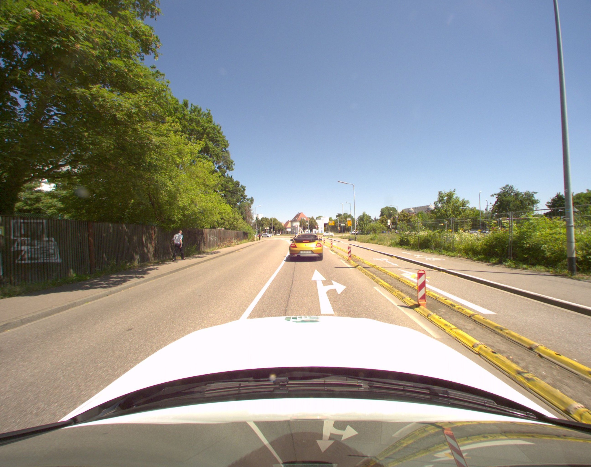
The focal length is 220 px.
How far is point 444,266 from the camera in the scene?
8.55 meters

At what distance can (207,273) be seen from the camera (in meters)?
9.11

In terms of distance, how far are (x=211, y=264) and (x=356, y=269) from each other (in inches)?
297

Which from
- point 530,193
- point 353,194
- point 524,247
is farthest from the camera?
point 530,193

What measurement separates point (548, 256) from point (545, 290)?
3.25 meters

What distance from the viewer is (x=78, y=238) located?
7933 millimetres

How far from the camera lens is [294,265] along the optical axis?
33.2 ft

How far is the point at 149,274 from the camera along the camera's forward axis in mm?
8510

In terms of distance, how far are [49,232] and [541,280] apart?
14457 mm

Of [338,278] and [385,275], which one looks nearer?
[338,278]

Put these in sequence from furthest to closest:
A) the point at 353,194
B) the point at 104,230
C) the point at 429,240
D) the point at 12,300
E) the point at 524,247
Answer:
the point at 353,194
the point at 429,240
the point at 104,230
the point at 524,247
the point at 12,300

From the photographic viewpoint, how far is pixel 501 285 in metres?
5.80

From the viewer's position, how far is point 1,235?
5732 mm

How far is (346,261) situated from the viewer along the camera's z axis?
11.1 metres

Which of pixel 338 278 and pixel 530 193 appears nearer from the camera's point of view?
pixel 338 278

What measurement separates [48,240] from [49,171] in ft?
7.47

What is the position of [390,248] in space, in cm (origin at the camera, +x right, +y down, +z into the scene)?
(707, 124, 1728)

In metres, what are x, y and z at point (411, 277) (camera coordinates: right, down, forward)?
(3.65, 1.46, 7.21)

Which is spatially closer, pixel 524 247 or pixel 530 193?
pixel 524 247

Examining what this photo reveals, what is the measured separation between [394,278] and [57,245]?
431 inches

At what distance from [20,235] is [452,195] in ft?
93.2

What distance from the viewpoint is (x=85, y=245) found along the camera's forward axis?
8166 millimetres

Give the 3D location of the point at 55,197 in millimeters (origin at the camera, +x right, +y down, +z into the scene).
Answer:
(-11256, -1595, 10217)
